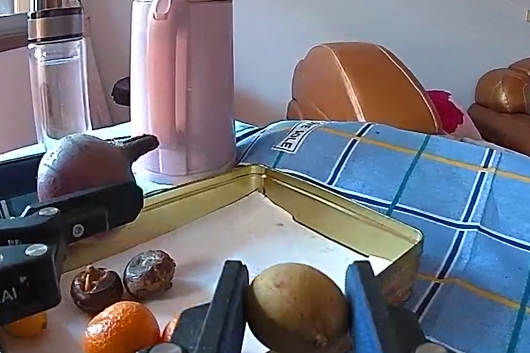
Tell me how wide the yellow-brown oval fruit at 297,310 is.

Approximately 2.6 cm.

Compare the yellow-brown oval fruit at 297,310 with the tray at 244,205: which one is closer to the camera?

The yellow-brown oval fruit.

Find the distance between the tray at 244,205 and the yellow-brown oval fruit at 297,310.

Approximately 32.0 cm.

